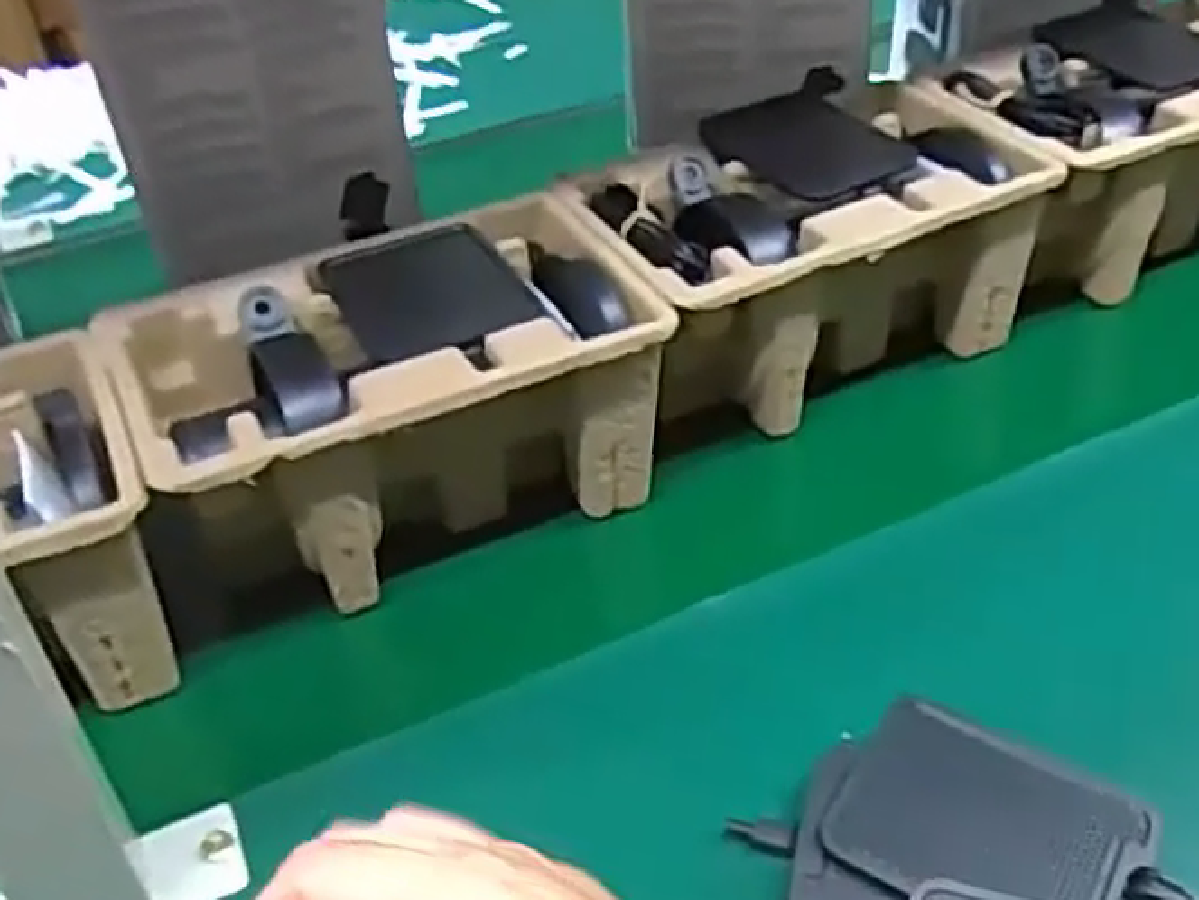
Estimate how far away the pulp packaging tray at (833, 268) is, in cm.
64.7
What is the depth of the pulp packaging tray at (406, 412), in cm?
57.1
